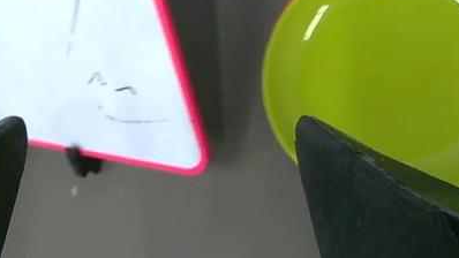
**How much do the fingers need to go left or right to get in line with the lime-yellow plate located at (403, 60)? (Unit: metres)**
0.143 metres to the right

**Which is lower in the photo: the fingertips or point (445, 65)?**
the fingertips

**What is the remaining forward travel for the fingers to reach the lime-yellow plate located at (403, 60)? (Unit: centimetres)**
about 9.4 centimetres

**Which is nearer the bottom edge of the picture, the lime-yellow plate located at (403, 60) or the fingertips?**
the fingertips

